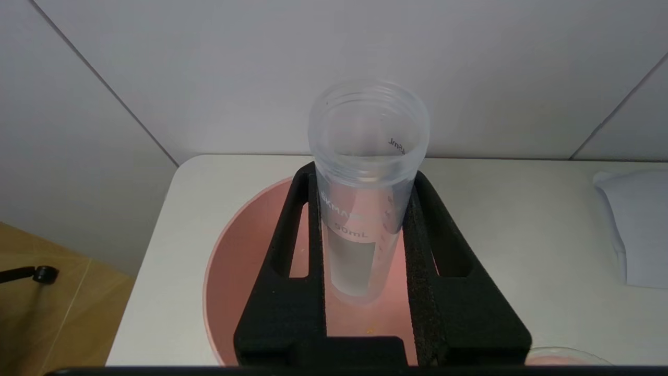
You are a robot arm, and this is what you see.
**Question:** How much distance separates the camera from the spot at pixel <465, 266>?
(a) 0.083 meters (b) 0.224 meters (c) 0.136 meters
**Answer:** (a) 0.083 meters

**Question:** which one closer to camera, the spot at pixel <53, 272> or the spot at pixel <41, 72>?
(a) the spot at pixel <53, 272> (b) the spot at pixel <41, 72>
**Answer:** (b) the spot at pixel <41, 72>

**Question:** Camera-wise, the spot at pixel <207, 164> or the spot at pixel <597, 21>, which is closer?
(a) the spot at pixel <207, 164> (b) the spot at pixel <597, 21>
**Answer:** (b) the spot at pixel <597, 21>

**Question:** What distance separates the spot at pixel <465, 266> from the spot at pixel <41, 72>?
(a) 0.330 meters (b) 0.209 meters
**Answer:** (a) 0.330 meters

